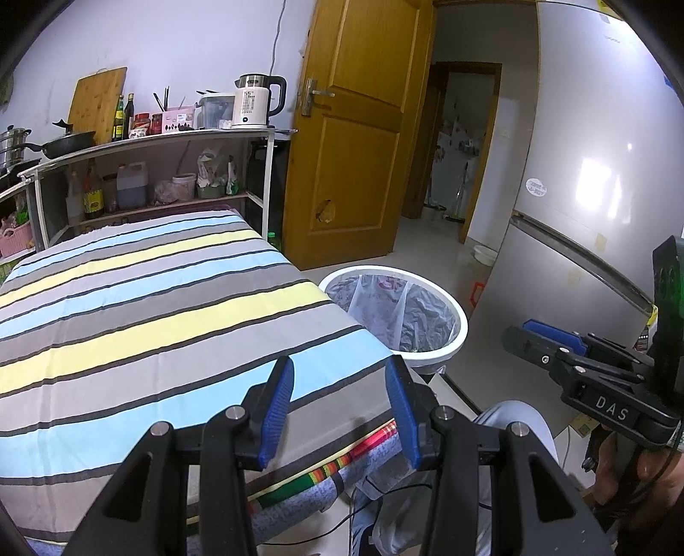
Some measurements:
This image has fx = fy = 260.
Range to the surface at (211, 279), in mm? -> I'd say 305 mm.
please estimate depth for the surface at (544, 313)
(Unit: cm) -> Looks like 53 cm.
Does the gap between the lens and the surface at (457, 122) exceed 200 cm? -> Yes.
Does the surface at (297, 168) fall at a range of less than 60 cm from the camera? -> No.
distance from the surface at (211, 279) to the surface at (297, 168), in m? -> My estimate is 0.97 m.
